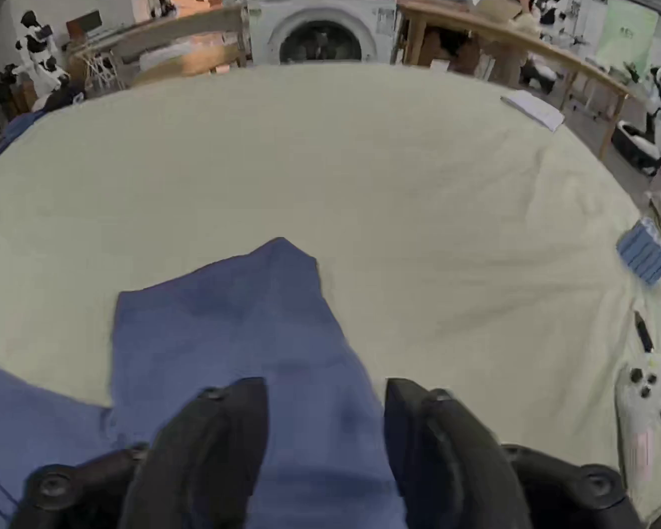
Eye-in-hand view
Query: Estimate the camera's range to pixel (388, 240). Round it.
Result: 25 cm.
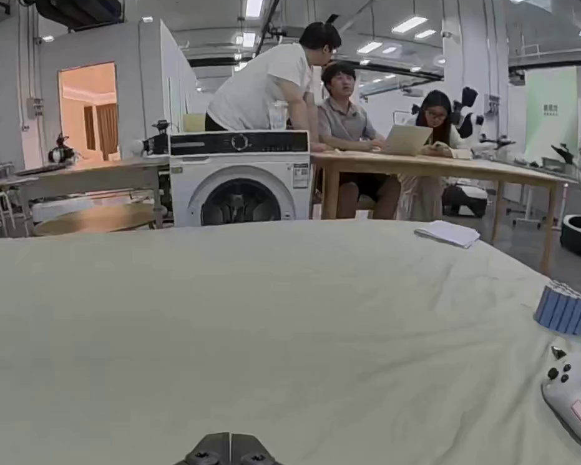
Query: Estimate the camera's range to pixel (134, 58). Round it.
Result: 542 cm.
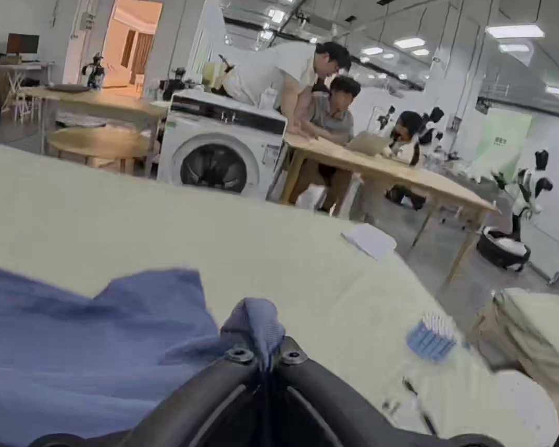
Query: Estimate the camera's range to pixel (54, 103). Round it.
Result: 121 cm.
